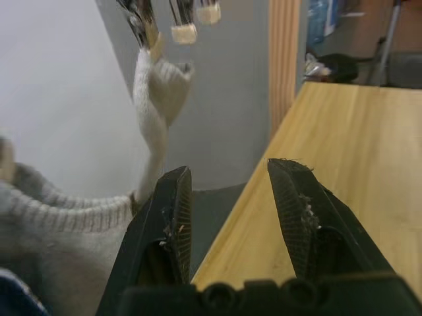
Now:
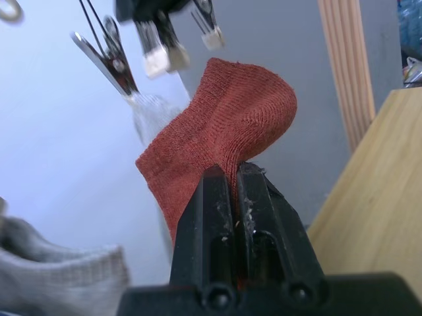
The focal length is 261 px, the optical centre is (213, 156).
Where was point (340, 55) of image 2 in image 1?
[278, 42]
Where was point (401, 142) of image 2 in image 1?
[312, 125]
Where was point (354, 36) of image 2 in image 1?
[293, 29]
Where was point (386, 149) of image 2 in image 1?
[302, 128]
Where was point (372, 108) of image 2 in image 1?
[292, 93]
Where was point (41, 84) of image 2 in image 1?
out of view
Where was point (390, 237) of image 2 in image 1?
hidden
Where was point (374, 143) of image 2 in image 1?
[293, 123]
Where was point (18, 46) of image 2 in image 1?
out of view
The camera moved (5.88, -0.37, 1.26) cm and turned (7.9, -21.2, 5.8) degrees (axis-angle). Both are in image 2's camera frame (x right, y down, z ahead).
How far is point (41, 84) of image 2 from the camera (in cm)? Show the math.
Match in image 1: out of view, so can't triangulate
Estimated depth ≈ 71.2 cm
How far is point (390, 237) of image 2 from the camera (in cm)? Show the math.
Match in image 1: hidden, so can't triangulate
Estimated depth ≈ 22.1 cm
